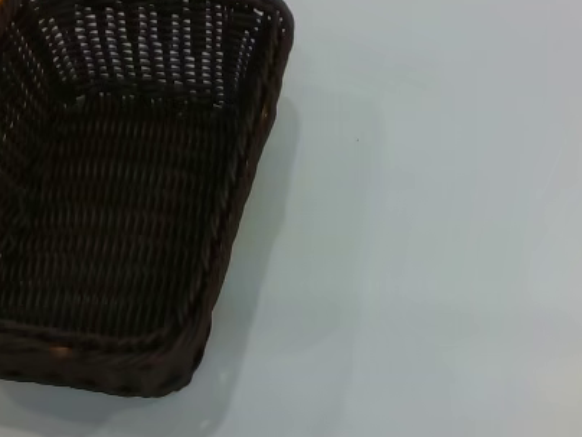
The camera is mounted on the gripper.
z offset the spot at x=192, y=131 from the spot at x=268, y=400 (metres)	0.13
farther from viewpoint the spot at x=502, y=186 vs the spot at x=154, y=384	spot at x=502, y=186
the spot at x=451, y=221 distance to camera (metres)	0.60
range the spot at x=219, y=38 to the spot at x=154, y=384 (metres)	0.26
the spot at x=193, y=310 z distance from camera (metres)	0.44
